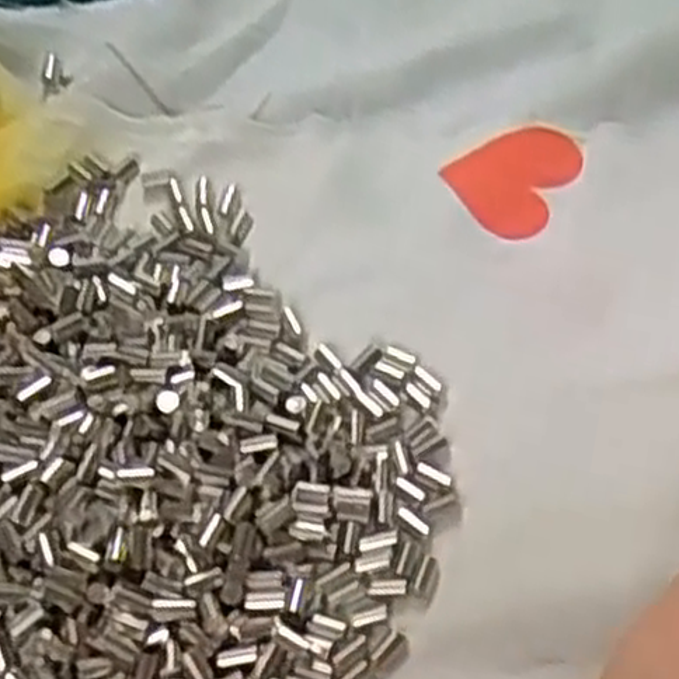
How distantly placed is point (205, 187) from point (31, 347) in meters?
0.084

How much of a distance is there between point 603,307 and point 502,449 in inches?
2.22

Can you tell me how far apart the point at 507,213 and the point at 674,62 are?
8.0cm

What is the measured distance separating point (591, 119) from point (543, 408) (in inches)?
4.23

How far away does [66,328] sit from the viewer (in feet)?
1.155

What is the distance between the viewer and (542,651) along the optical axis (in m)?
0.275

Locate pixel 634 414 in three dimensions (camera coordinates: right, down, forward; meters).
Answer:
(0.085, 0.021, 0.308)

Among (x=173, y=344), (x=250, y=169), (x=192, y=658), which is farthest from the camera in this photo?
(x=250, y=169)

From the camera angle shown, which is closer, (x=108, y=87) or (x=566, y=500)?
(x=566, y=500)

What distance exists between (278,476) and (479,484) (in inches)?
2.24

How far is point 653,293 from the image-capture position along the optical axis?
0.328 m

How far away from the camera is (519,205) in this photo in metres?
0.356

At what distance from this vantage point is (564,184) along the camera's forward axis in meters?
0.361

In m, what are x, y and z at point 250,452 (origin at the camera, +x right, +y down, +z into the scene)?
(-0.025, 0.033, 0.317)

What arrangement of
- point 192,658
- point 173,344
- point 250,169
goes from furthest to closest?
point 250,169
point 173,344
point 192,658

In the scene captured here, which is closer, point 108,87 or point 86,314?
point 86,314

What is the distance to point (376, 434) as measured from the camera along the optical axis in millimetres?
319

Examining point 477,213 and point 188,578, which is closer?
point 188,578

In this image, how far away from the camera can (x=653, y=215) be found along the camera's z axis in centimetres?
34.3

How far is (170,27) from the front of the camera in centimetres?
42.2

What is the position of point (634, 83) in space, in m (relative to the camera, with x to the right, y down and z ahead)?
(0.099, -0.085, 0.370)

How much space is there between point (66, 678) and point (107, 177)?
188 mm

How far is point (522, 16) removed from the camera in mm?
396
